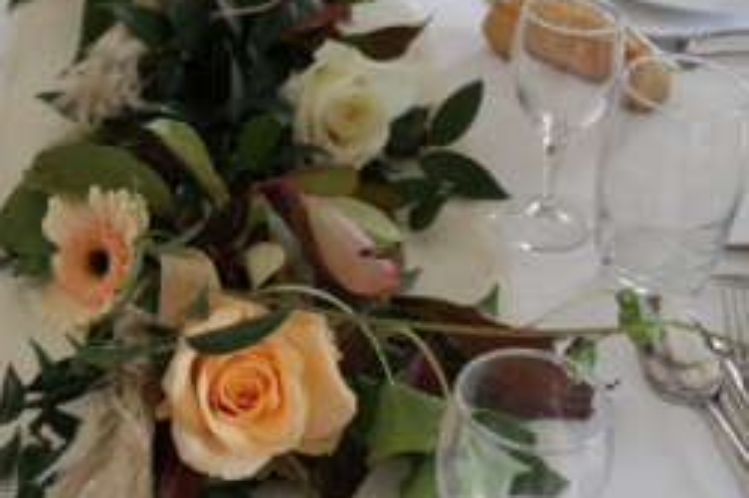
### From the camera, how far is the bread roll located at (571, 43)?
4.0 feet.

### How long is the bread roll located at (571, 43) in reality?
0.4 feet.

